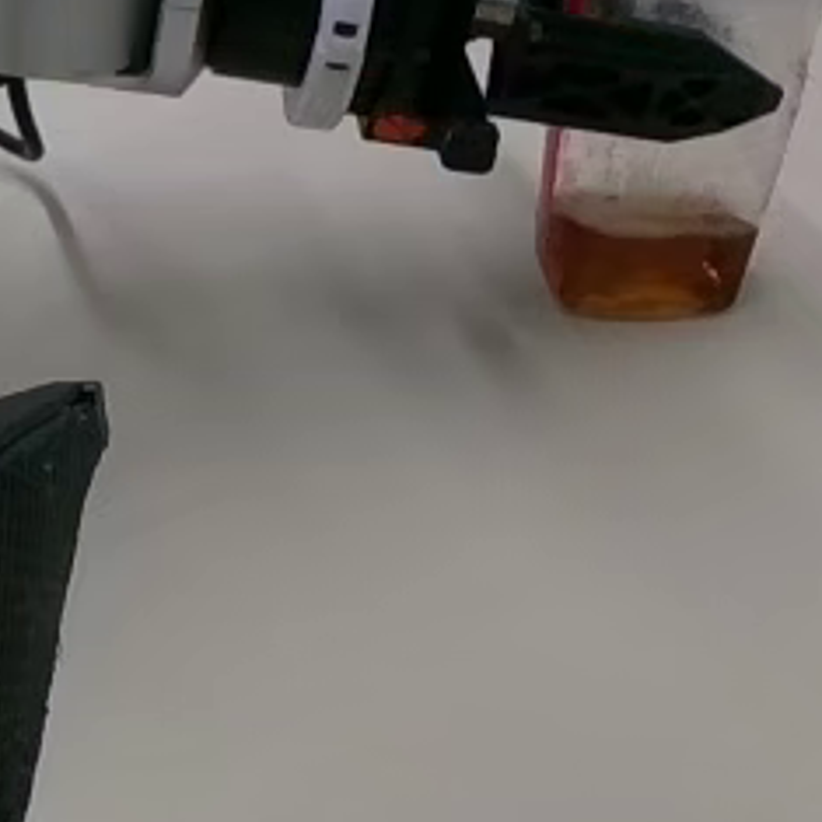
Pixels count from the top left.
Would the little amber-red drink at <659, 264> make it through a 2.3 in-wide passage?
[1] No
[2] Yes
[2] Yes
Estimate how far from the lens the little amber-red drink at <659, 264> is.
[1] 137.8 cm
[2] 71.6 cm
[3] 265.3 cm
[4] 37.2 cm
[4] 37.2 cm
